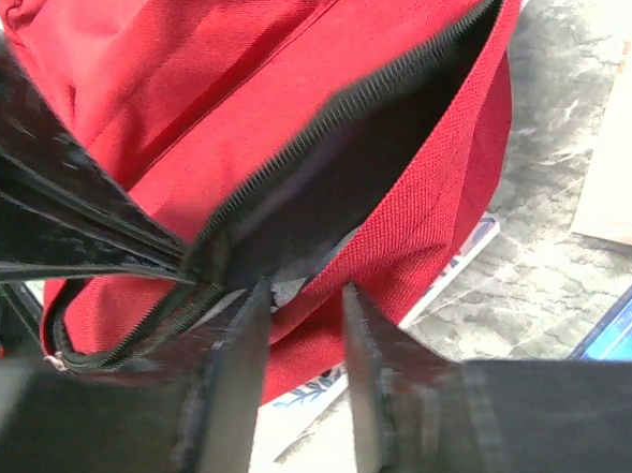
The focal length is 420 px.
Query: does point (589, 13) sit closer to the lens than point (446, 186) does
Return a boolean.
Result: False
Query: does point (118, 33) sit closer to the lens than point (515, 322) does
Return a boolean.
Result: False
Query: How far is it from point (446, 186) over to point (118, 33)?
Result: Around 21.6 cm
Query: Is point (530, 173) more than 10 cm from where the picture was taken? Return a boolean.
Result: True
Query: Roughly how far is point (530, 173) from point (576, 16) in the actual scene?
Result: Around 8.8 cm
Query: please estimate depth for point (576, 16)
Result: Around 22.2 cm
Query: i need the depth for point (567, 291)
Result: Around 20.7 cm
